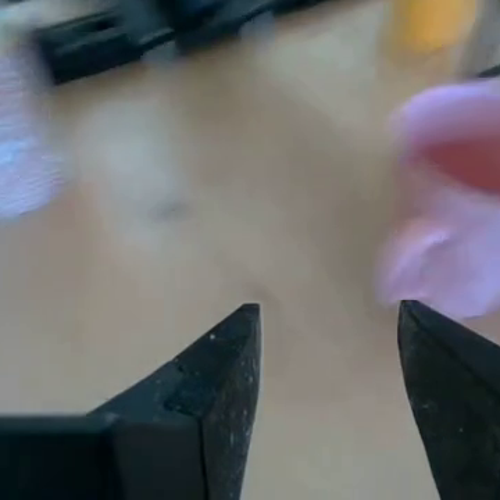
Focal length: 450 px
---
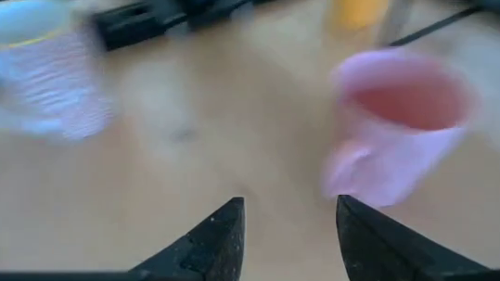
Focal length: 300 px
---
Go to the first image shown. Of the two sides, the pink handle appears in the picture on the right.
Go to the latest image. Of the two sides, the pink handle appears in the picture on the right.
